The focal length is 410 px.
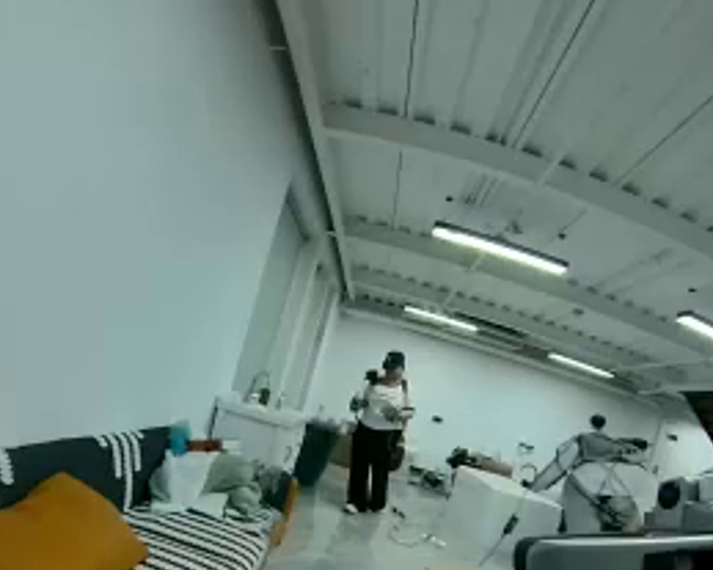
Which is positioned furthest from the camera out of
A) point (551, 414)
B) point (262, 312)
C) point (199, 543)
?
point (551, 414)

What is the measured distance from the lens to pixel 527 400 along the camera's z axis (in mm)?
4160

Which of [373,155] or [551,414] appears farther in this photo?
[551,414]

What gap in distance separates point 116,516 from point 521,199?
3.027m

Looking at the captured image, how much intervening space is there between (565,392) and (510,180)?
2681 mm

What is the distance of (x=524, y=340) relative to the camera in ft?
14.213

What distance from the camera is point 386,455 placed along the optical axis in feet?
9.836

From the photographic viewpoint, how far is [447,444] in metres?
4.066

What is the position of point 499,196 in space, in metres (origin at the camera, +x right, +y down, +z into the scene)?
(1.011, -0.656, 3.056)

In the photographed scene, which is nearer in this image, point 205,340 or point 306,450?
point 205,340

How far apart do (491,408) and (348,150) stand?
287.0 cm

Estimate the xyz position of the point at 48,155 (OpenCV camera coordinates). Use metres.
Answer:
(-0.776, -0.390, 0.969)

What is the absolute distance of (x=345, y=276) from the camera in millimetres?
4435

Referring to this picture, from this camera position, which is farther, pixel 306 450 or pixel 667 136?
pixel 306 450

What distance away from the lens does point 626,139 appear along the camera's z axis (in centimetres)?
212.6

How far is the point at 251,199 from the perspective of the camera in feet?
7.581

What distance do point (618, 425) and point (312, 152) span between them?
408.2 cm

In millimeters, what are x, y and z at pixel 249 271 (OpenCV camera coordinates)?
(-615, -94, 2425)

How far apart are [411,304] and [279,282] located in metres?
1.707

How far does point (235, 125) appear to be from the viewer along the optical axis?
6.454 feet

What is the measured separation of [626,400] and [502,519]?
232.1 centimetres

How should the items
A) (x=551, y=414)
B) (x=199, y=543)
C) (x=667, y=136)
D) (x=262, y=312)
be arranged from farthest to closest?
1. (x=551, y=414)
2. (x=262, y=312)
3. (x=667, y=136)
4. (x=199, y=543)

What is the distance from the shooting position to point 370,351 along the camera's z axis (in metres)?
4.388
